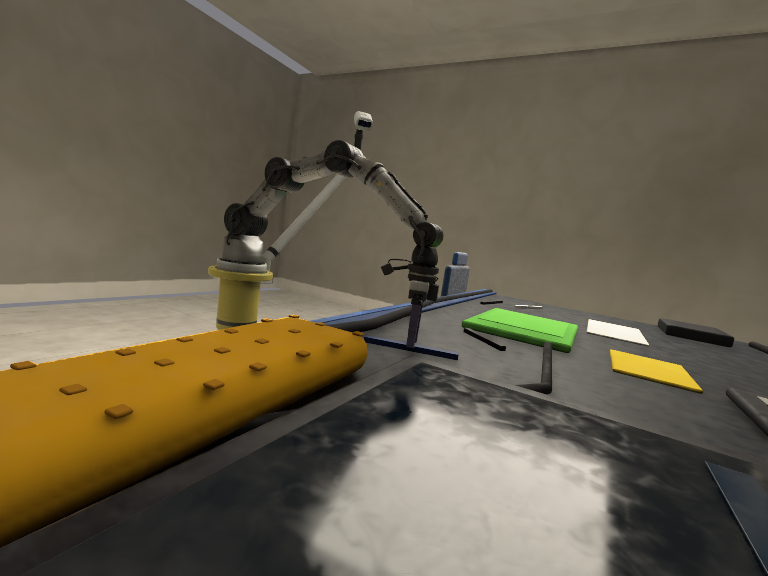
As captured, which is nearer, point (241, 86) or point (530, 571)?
point (530, 571)

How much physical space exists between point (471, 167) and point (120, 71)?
12.360 feet

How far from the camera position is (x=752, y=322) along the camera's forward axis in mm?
3383

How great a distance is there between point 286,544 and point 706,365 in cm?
141.9

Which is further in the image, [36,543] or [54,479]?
[54,479]

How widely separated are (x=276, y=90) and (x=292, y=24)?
4.277ft

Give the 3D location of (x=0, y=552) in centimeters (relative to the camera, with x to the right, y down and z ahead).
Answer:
(-20.8, 14.4, 20.8)

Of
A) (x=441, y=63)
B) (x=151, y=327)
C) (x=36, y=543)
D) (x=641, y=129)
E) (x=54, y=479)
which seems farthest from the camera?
(x=441, y=63)

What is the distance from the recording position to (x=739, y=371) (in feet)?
3.812

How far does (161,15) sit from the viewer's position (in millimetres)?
3977

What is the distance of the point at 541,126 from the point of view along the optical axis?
414.3 centimetres

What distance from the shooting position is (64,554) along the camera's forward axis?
0.675 ft

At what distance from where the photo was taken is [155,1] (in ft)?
12.812

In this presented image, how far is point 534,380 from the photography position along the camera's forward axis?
795 mm

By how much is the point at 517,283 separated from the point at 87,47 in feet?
15.778

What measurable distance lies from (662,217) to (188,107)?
515.6cm

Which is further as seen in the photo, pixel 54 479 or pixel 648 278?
pixel 648 278

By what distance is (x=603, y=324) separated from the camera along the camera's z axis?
1.683 meters

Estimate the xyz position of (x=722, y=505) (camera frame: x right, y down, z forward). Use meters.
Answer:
(0.300, 0.193, 0.340)

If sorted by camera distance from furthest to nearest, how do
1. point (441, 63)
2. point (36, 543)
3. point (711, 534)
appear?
point (441, 63)
point (711, 534)
point (36, 543)

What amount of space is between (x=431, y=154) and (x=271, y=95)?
8.131 ft

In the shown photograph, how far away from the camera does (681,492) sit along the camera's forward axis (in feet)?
1.152

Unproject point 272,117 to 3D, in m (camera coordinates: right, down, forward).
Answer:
(-1.589, -2.429, 5.455)
